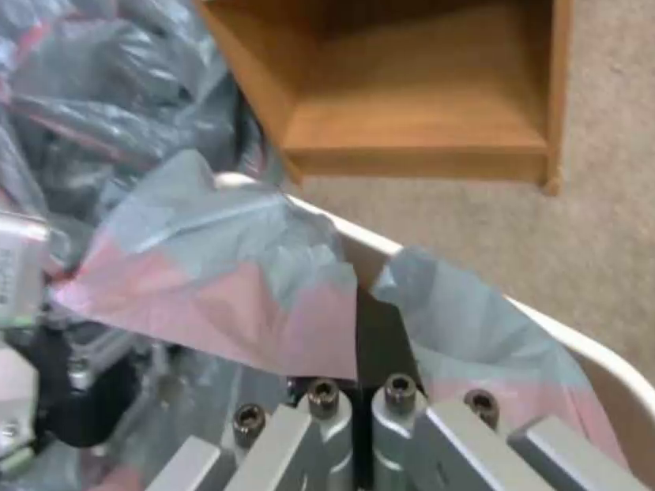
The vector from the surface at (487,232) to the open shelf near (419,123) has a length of 143 millimeters.
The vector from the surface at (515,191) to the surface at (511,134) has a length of 64 millimeters.
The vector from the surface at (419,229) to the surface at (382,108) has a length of 146 millimeters.
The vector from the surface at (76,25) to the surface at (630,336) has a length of 752 millimeters.
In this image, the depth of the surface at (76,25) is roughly 544 millimeters.
